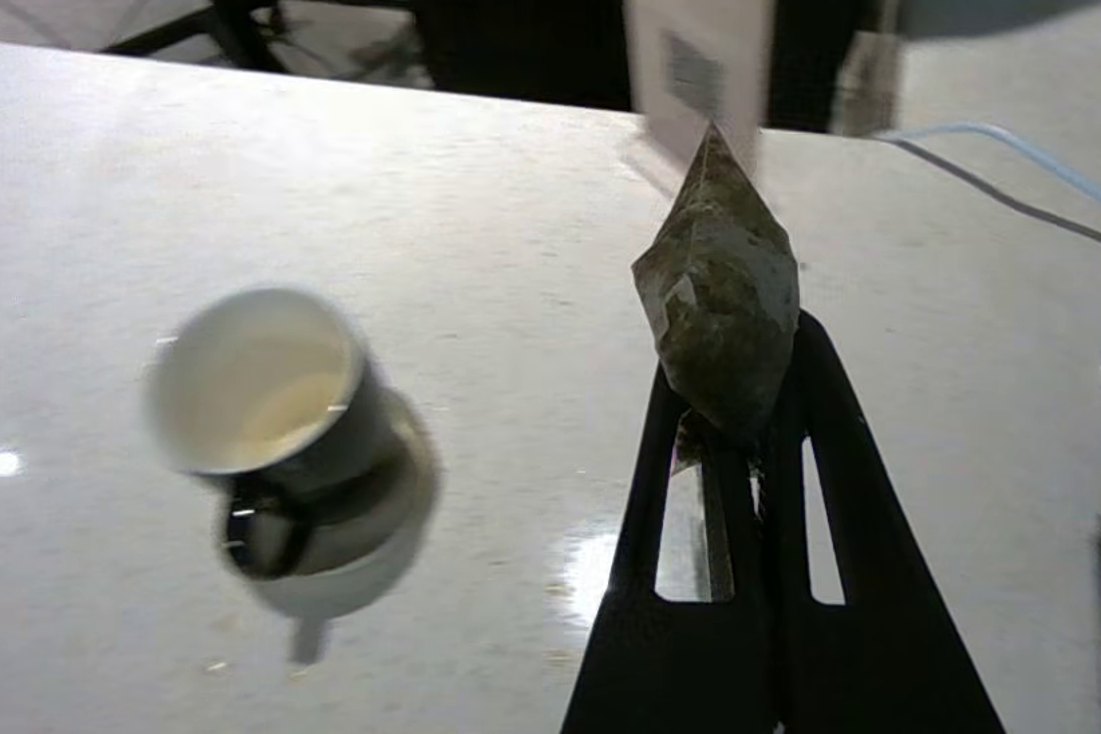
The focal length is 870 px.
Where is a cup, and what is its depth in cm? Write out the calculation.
Position in the image: (275, 410)
Endpoints: (209, 307), (361, 556)
Size in pixels = sqrt((361 - 209)**2 + (556 - 307)**2) = 292 px
Real size ~ 13.0 cm
Distance = focal length * real size / size in pixels = 870 * 13.0 / 292 = 38.7 cm
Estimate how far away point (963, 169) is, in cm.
50.3
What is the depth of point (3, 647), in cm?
39.1
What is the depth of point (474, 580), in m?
0.395
